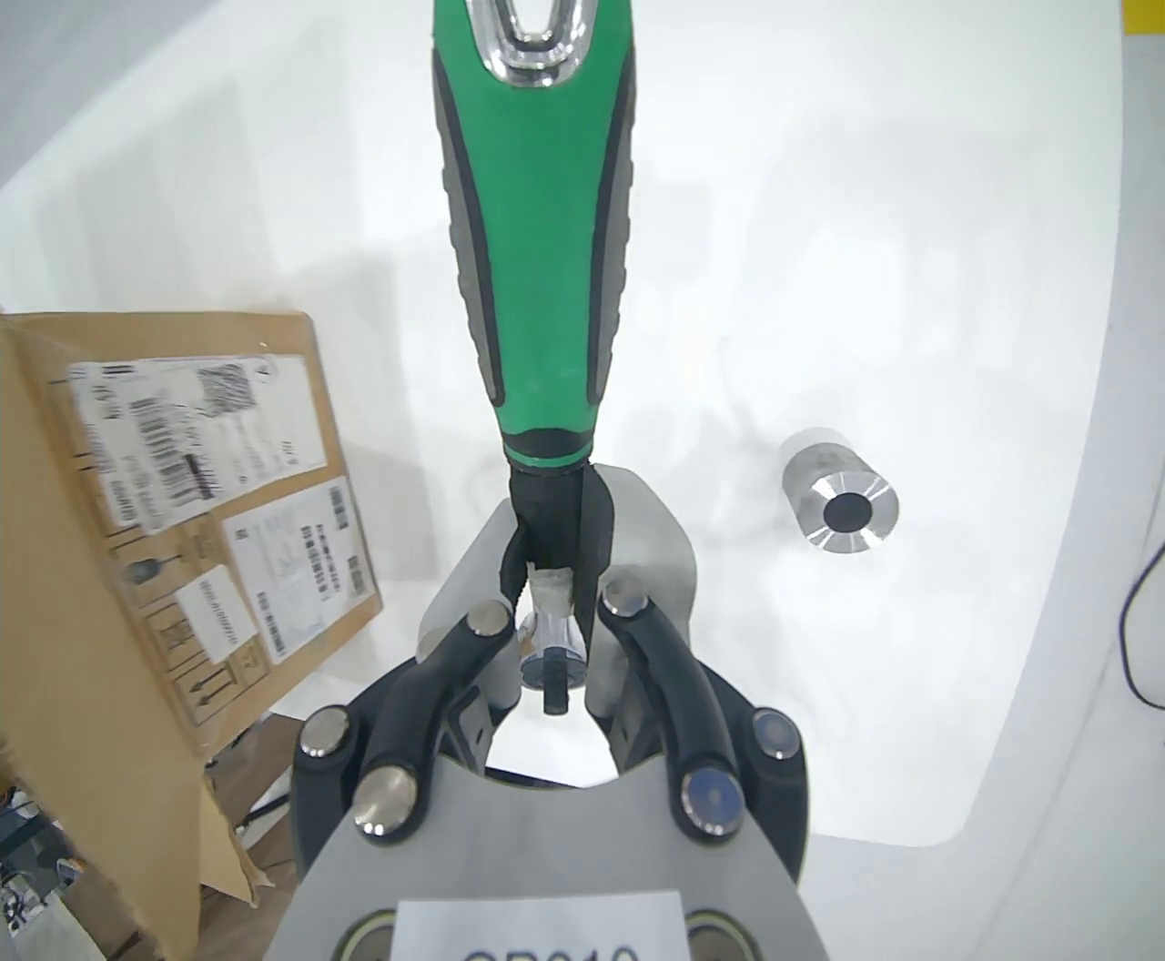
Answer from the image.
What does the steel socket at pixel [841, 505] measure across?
Approx. 0.038 m
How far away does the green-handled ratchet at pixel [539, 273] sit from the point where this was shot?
Approx. 0.069 m
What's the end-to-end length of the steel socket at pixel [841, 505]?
Approx. 0.056 m
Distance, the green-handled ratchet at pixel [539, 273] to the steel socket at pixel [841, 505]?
Approx. 0.174 m
